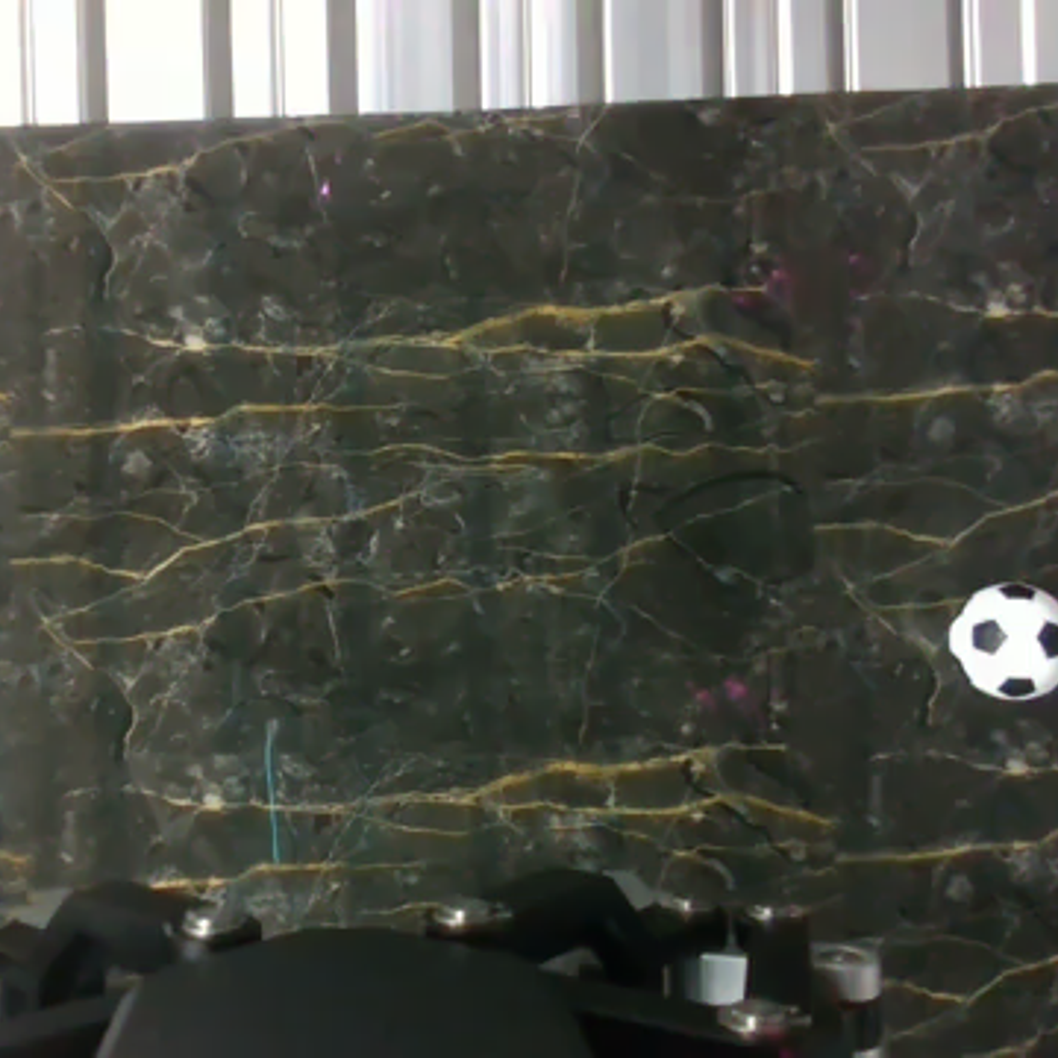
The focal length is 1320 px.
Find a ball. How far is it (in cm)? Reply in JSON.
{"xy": [1012, 630], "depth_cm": 39.7}
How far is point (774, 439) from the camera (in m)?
0.429
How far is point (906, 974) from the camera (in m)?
0.429
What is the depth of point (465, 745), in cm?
42.6
